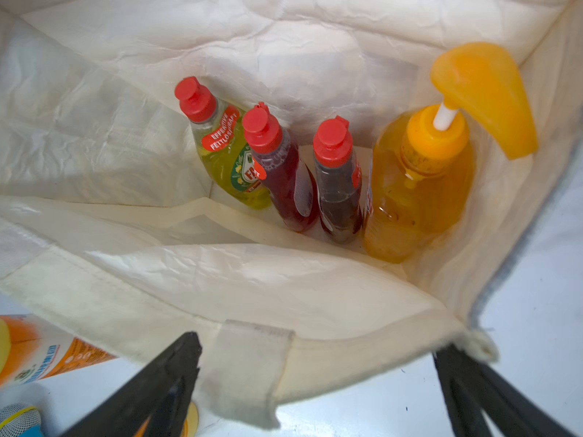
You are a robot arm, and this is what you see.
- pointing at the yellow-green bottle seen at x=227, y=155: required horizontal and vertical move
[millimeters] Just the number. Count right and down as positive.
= [-95, -21]
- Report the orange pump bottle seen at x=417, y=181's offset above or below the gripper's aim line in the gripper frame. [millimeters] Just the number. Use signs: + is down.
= -29
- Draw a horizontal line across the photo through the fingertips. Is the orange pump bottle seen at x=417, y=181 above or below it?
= above
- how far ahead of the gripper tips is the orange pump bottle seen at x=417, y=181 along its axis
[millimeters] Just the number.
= 95
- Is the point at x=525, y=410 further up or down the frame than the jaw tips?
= down
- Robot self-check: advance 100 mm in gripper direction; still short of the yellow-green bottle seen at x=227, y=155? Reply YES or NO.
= YES
